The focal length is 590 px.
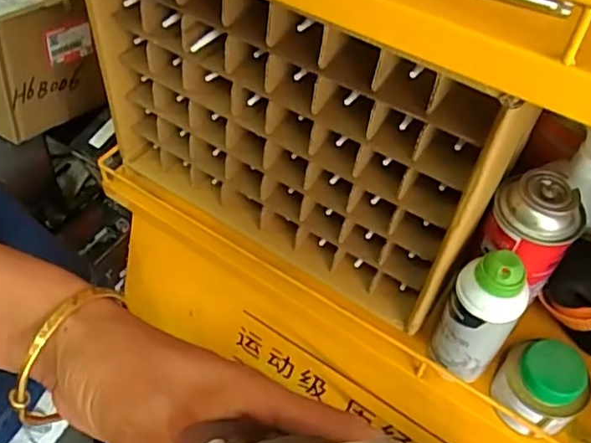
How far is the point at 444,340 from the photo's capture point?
1.611ft

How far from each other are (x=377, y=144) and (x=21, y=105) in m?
0.477

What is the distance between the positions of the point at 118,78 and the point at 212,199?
0.515ft

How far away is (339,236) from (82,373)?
0.350 metres

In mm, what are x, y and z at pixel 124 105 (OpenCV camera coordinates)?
(-178, -121, 609)

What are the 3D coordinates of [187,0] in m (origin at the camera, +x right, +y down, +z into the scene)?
(-0.086, -0.175, 0.460)

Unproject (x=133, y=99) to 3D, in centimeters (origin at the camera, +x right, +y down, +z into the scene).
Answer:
(-16.2, -12.3, 58.5)

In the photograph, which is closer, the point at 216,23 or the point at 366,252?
the point at 216,23

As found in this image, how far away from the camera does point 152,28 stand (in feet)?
1.656

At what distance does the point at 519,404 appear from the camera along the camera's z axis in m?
0.481

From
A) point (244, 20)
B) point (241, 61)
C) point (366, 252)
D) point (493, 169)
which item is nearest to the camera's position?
point (493, 169)

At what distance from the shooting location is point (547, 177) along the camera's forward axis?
17.30 inches

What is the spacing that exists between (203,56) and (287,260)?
8.46 inches

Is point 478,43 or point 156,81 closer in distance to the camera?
point 478,43

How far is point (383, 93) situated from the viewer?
40.8 cm

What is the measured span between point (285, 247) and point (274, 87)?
17.9 centimetres

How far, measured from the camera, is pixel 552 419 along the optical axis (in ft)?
1.565

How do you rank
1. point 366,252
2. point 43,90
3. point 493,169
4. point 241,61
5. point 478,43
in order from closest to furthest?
point 478,43, point 493,169, point 241,61, point 366,252, point 43,90

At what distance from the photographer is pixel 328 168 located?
1.621 feet

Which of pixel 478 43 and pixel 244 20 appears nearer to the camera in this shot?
pixel 478 43

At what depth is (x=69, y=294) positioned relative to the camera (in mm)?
238

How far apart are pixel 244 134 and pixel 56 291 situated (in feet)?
1.098

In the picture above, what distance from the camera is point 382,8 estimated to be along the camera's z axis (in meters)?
0.284
